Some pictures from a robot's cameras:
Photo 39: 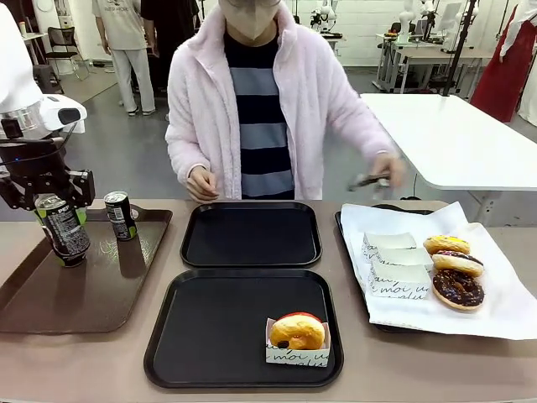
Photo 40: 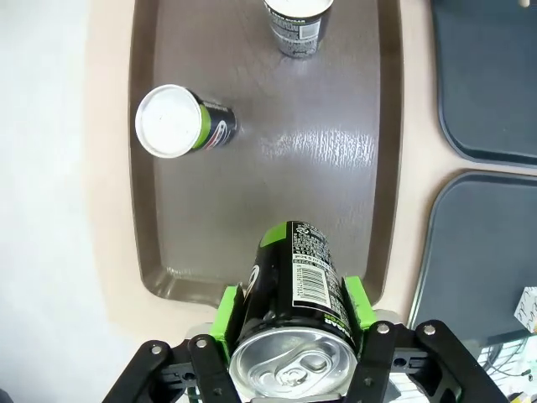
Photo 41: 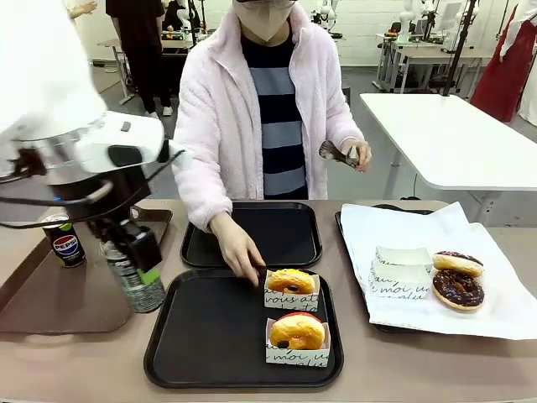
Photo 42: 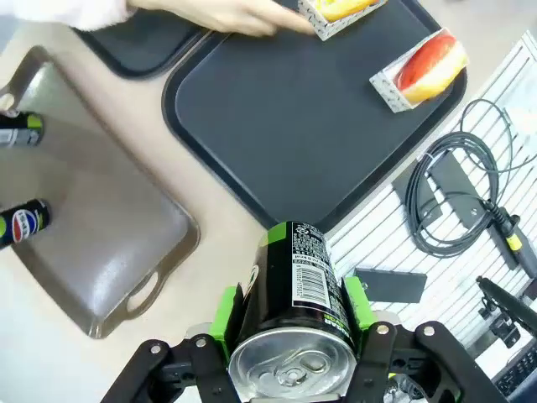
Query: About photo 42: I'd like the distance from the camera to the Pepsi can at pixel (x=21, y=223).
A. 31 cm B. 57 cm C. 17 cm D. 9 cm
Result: A
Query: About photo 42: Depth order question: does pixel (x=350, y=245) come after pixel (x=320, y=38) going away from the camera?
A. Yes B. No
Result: A
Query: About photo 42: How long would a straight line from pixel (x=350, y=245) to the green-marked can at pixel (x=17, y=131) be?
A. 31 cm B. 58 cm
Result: B
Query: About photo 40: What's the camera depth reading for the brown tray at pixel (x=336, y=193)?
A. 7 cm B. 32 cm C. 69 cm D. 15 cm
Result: B
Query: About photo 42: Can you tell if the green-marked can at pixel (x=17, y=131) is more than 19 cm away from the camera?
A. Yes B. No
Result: A
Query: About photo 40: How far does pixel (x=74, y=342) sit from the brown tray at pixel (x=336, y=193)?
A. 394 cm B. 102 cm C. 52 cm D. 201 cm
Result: C
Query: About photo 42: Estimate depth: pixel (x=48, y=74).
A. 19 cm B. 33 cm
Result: B
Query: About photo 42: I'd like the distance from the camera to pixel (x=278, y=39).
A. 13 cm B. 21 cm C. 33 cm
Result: C
